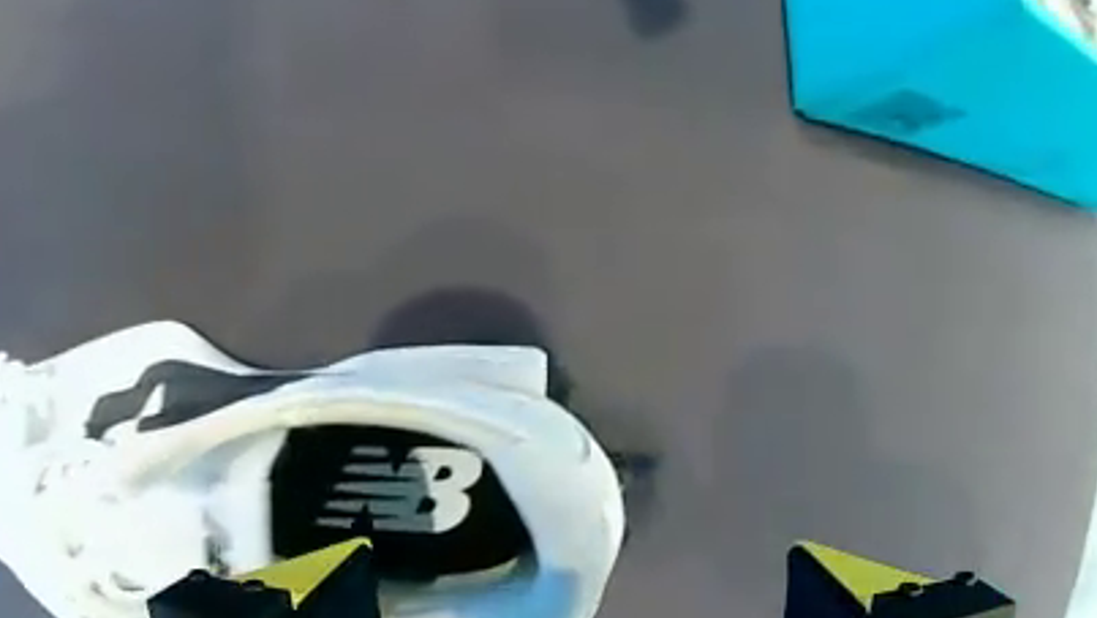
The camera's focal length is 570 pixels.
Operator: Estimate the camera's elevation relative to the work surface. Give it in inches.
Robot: About 9.0 inches
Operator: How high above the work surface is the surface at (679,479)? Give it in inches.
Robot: About 0.0 inches
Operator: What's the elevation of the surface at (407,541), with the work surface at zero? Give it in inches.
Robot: About 1.8 inches
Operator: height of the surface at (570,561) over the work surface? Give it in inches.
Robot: About 4.3 inches
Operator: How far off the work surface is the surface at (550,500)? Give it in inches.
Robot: About 3.9 inches
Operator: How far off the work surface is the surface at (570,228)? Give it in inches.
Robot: About 0.0 inches
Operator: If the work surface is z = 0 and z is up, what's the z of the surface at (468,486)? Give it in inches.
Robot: About 1.8 inches
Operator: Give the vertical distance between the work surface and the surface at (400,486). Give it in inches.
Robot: About 1.7 inches
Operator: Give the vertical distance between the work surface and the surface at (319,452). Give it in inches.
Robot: About 1.6 inches
